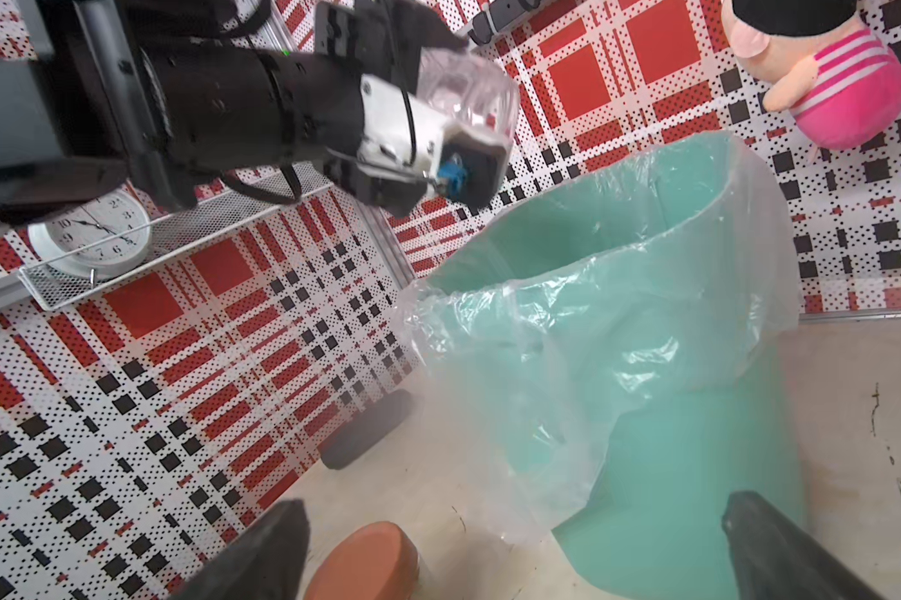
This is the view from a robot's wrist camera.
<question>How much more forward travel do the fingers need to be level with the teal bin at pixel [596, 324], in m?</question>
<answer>0.110</answer>
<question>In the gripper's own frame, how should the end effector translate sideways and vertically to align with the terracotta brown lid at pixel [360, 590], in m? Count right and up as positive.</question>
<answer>(-0.106, -0.217)</answer>
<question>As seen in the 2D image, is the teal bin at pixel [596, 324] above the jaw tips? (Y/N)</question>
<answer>Y.</answer>
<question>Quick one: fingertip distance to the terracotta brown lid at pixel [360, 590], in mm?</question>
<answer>268</answer>
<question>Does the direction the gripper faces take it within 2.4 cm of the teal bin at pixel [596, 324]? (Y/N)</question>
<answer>N.</answer>
